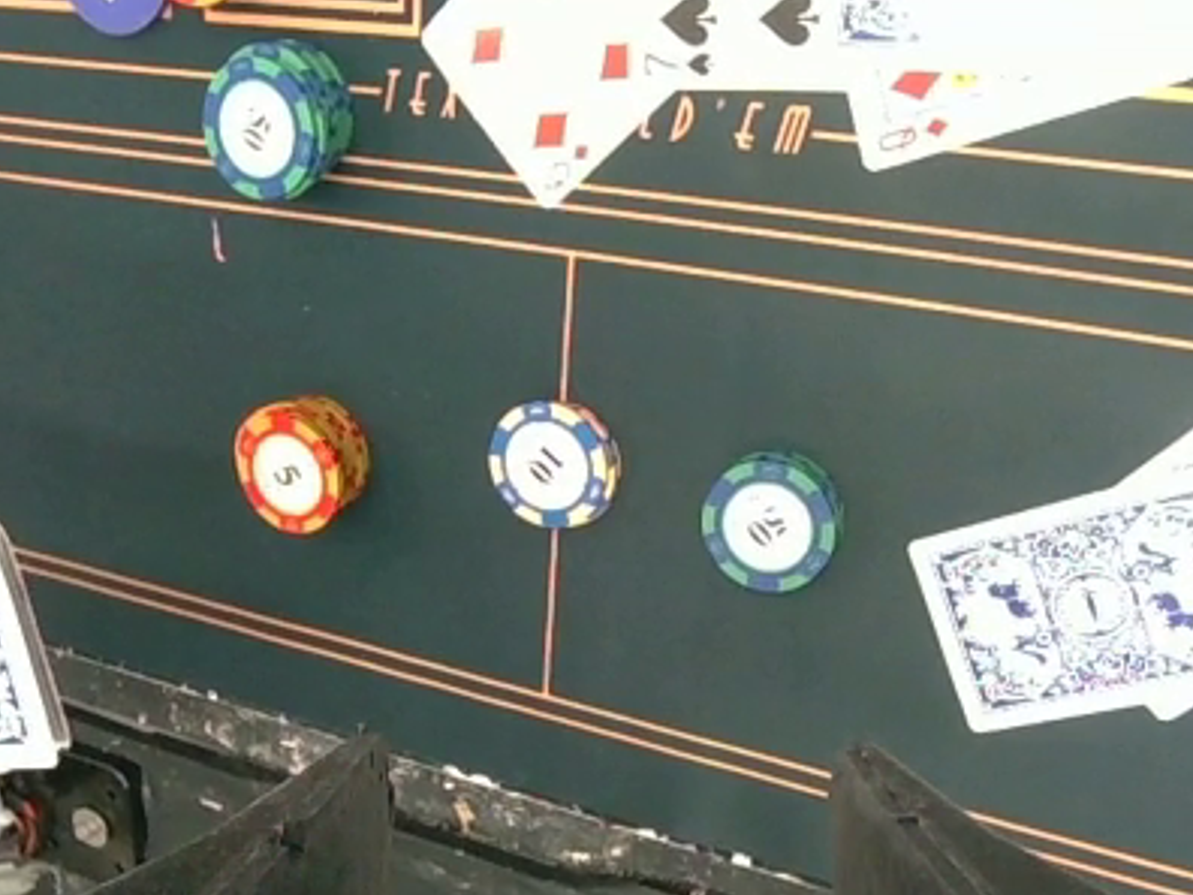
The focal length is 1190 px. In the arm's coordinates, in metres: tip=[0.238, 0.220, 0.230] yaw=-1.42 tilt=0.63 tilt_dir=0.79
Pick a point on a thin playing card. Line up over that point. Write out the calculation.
Thin playing card: pixel (1080, 607)
Where the gripper would land: (918, 430)
Offset right in the picture ~ 0.050 m
Offset up in the picture ~ -0.047 m
Picture right, in the arm's axes = (cos(yaw), sin(yaw)) = (cos(-1.42), sin(-1.42)) = (0.150, -0.989)
Picture up, in the arm's axes = (-sin(yaw), cos(yaw)) = (0.989, 0.150)
Move = offset right * picture right + offset up * picture up = 0.050 * (0.150, -0.989) + (-0.047) * (0.989, 0.150) = (-0.039, -0.057) m
Goal = tip + move = (0.238, 0.220) + (-0.039, -0.057) = (0.199, 0.163) m
Length of the move = sqrt((-0.039)**2 + (-0.057)**2) = 0.069 m
Lined up already (within 0.02 m)? 0.069 >= 0.02, so no
